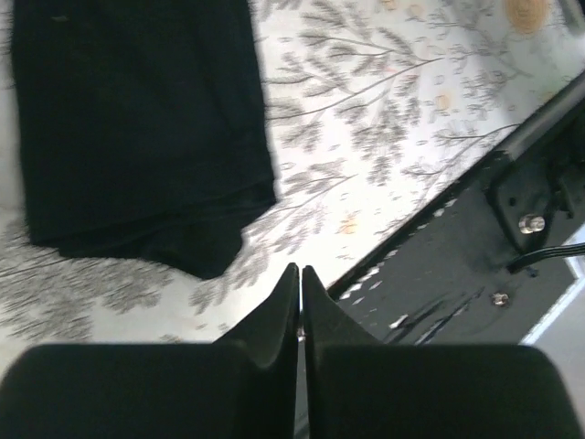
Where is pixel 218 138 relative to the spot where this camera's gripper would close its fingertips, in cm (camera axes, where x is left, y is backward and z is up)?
(3.8, -3.7, 5.8)

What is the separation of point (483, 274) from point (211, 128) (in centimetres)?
19.3

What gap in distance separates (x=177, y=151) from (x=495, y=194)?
19.3 centimetres

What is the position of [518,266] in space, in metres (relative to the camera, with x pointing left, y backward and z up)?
(-0.152, -0.257, -0.032)

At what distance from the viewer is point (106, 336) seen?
0.182m

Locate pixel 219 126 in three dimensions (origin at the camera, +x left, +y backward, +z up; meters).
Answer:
(0.034, -0.187, 0.044)

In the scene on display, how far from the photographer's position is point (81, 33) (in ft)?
0.547

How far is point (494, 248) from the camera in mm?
254

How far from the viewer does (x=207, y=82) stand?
0.610ft

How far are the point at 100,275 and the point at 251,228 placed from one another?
2.87 inches

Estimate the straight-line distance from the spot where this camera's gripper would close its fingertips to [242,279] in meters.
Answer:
0.061

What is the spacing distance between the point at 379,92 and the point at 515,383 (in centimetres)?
21.0

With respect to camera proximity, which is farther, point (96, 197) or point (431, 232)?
point (431, 232)

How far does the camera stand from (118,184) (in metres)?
0.167

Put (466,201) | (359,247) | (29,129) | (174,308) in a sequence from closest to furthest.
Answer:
(29,129)
(174,308)
(359,247)
(466,201)

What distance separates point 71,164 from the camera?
163 millimetres

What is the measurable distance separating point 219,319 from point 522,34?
26.3 cm

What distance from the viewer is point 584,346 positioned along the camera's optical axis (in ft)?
0.957

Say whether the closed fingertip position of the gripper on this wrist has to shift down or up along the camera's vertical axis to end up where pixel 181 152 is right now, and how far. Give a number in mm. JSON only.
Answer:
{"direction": "up", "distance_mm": 50}

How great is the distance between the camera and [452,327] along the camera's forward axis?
0.806ft

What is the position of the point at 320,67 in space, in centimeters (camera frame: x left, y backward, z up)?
(-1.5, -20.9, 8.1)

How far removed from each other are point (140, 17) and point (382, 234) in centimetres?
16.3

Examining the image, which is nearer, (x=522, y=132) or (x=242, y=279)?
(x=242, y=279)

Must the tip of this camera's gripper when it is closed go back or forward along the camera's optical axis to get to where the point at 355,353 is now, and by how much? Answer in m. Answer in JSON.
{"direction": "back", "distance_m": 0.115}

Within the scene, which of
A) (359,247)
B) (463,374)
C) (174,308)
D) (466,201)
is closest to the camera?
(463,374)

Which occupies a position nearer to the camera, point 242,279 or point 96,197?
point 96,197

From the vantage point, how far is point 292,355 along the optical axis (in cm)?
7.9
